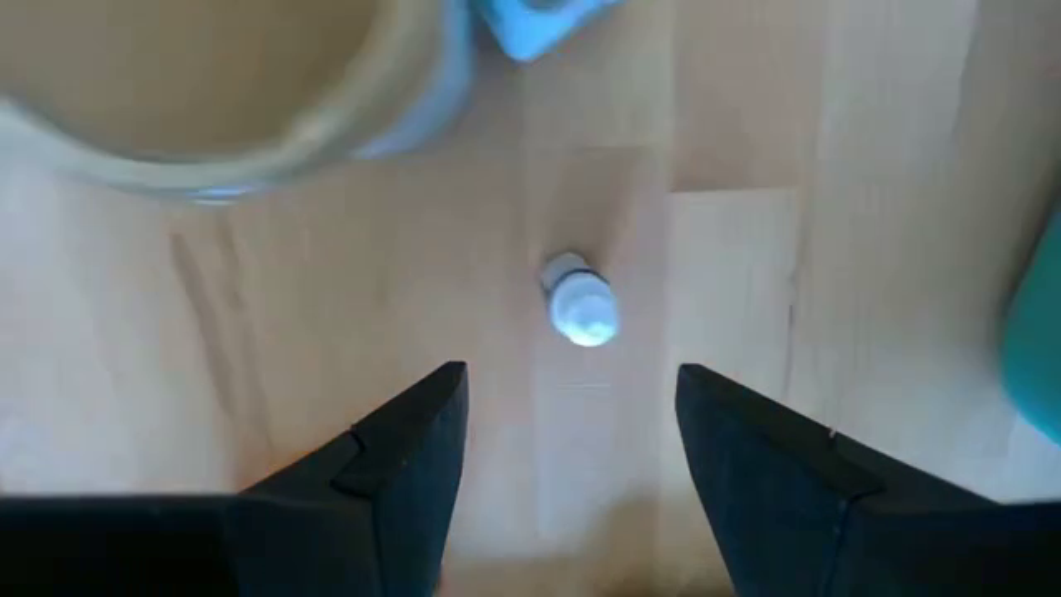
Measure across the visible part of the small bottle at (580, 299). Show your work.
Physical size ≈ 1.9 cm
Opposite edges: (547, 308), (611, 292)
Size in pixels = √((611 - 547)² + (308 - 292)²) = 66 px
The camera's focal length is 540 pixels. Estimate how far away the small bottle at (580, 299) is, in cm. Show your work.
Distance from the camera = focal length × physical size / size in pixels = 540 × 1.9 / 66 = 15.5 cm
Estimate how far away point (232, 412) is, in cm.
18.8
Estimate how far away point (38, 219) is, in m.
0.165
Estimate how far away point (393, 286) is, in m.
0.178
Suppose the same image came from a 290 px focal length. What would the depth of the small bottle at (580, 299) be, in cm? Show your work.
Distance from the camera = focal length × physical size / size in pixels = 290 × 1.9 / 66 = 8.3 cm
